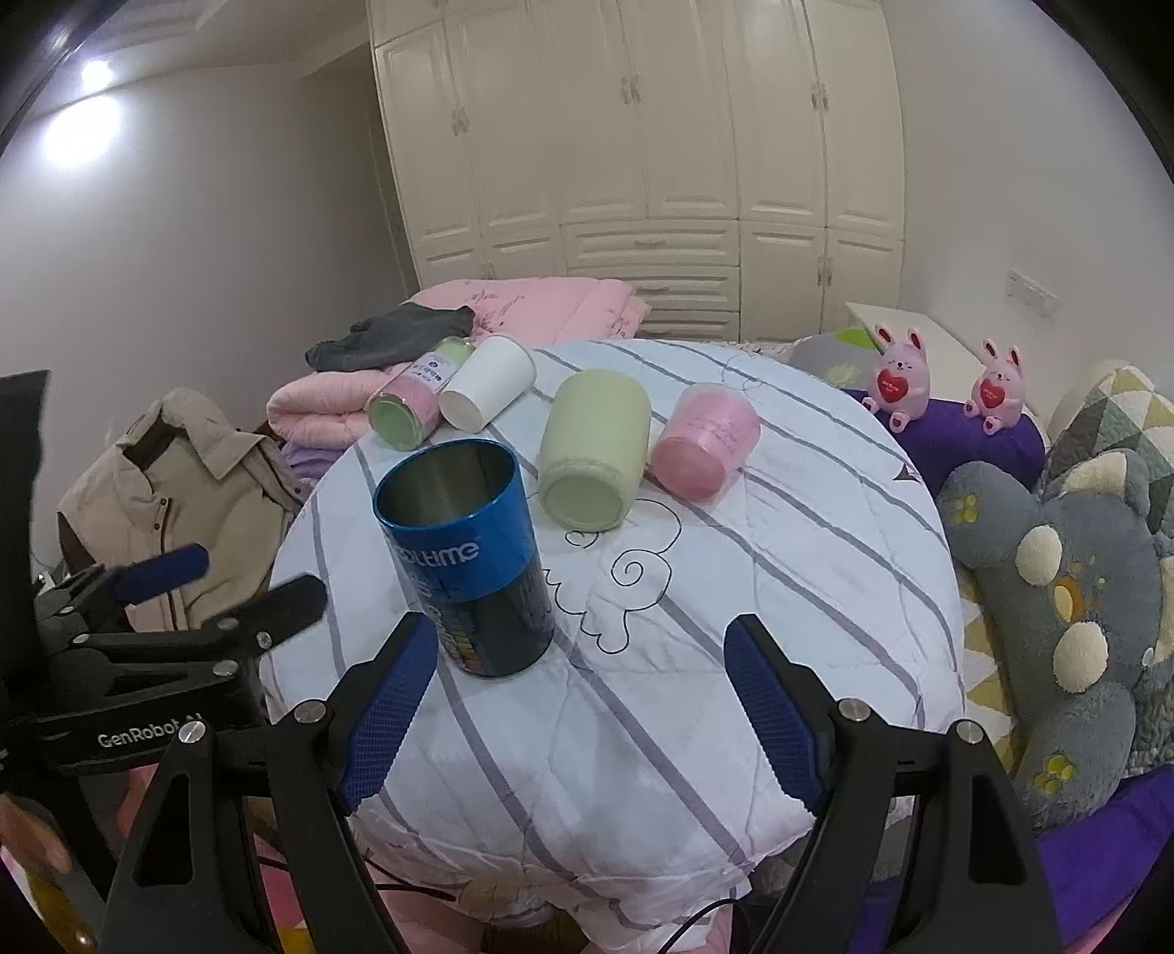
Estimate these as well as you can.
If I want to set a napkin beside the pink cup at [711, 435] on the side facing the blue metal cup at [470, 591], which side of the pink cup at [711, 435] is that in the image, right or left? Answer: left
To crop the pink cup at [711, 435] out of the photo while keeping the blue metal cup at [470, 591], which edge should you trim from: top or bottom? Answer: top
Making a collage where they overlap and the real depth order is kept, which of the blue metal cup at [470, 591] or the pale green cup at [593, 455] goes in front? Answer: the blue metal cup
If a zoomed-in crop is centered on the pink cup at [711, 435] and I want it on the white cup at [499, 372] instead, which way do I slide the crop, right or left? Answer: left
Of the pink cup at [711, 435] and the blue metal cup at [470, 591], is the pink cup at [711, 435] the one that isn't nearer the camera? Answer: yes
